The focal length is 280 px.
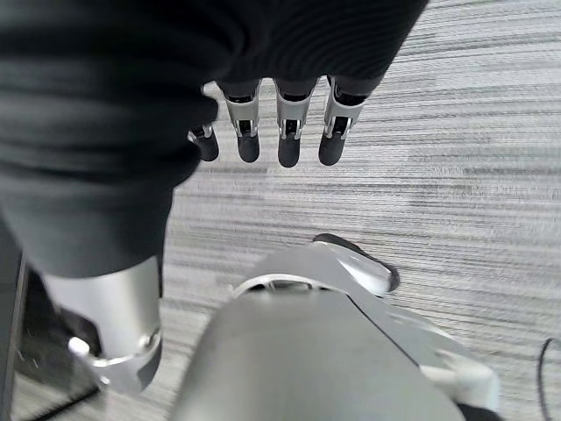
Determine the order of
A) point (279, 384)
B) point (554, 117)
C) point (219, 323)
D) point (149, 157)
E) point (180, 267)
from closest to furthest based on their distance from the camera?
point (149, 157), point (279, 384), point (219, 323), point (554, 117), point (180, 267)

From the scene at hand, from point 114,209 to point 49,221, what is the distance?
0.041ft

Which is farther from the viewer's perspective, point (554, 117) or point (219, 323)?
point (554, 117)

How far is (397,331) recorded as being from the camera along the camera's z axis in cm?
13.1

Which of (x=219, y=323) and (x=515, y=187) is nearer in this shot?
(x=219, y=323)

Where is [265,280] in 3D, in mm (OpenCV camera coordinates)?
(-1, 33, 162)

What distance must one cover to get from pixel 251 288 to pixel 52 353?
0.940 meters

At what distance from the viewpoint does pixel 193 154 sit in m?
0.075

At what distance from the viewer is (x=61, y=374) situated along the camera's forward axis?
773 millimetres

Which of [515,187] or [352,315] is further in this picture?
[515,187]

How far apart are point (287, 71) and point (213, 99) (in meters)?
0.029

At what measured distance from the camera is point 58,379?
0.775 m

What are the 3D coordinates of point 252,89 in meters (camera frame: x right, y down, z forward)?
(-0.007, -0.063, 0.130)

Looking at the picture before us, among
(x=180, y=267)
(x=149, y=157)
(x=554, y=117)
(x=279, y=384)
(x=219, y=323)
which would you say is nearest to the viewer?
(x=149, y=157)

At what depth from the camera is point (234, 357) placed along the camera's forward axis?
10.6 cm

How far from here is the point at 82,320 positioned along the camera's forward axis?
0.066m

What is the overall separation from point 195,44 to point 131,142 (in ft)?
0.080

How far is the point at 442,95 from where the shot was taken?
0.534 metres

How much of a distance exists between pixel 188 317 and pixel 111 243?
68.7 centimetres

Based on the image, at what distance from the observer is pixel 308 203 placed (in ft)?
1.979

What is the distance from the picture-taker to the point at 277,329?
0.119 metres

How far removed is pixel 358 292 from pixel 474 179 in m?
0.485

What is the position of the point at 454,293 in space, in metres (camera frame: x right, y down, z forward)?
(0.331, 0.123, 0.493)
